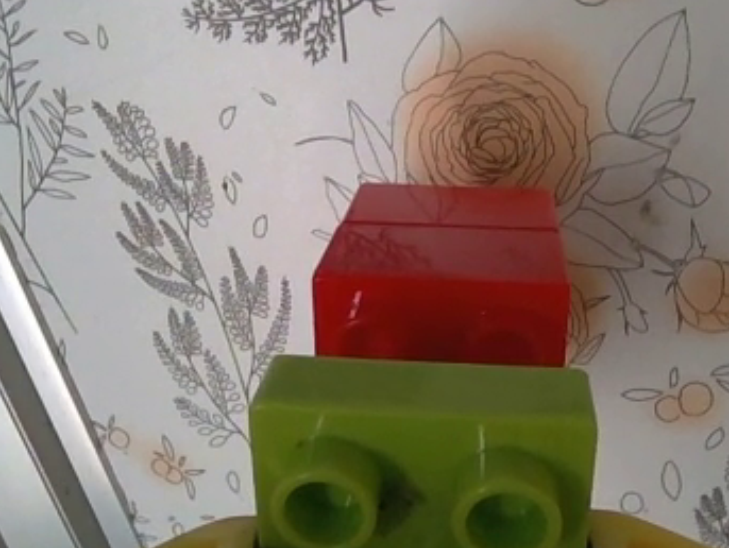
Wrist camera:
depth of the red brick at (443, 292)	11 centimeters
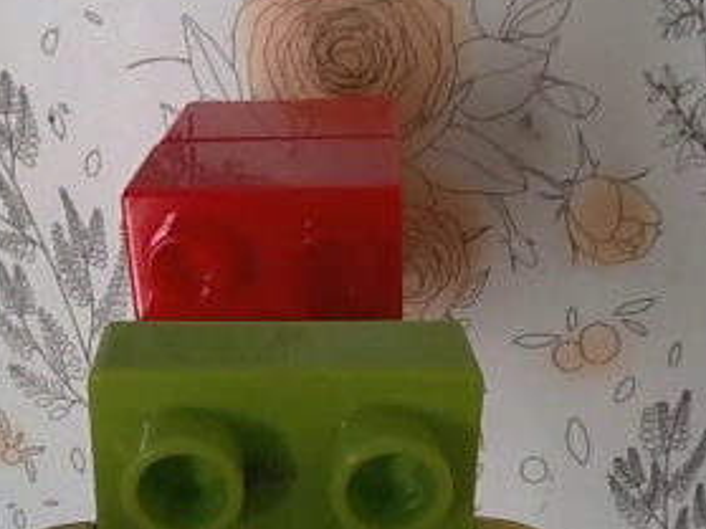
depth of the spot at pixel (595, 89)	18 centimeters
